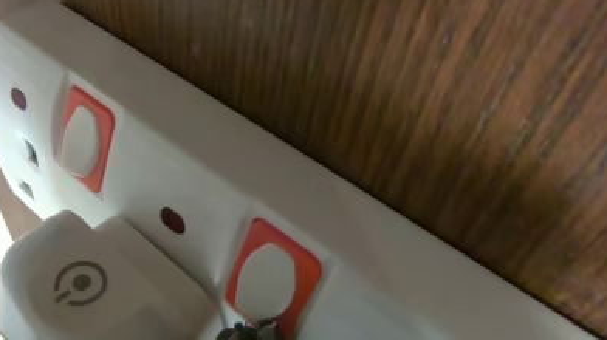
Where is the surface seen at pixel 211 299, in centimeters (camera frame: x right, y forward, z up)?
(-1.9, 10.0, -2.6)

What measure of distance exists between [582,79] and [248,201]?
2.13 inches

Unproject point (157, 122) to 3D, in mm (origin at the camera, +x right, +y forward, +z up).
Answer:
(-30, 100, 10)

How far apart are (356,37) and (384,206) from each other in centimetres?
3.1

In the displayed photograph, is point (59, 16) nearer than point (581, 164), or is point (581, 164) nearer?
point (581, 164)

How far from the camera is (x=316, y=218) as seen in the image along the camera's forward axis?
0.294 ft

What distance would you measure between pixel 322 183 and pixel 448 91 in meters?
0.029

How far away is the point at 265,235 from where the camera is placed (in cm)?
9.1

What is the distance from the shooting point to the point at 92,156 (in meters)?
0.109

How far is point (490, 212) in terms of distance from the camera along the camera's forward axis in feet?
0.275

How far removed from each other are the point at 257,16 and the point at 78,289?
59mm

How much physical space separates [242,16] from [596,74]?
0.189ft

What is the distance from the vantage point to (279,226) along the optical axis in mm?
89

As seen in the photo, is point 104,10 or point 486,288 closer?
point 486,288

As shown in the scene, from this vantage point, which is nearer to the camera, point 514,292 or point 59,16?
point 514,292

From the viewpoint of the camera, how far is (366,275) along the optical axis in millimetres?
84

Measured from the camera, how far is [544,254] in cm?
8.2

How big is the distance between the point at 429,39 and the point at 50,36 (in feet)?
0.292

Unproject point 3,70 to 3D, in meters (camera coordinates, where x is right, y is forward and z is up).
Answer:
(-0.074, 0.117, 0.025)

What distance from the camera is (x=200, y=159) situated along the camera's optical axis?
95 millimetres

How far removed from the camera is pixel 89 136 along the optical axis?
0.108 m
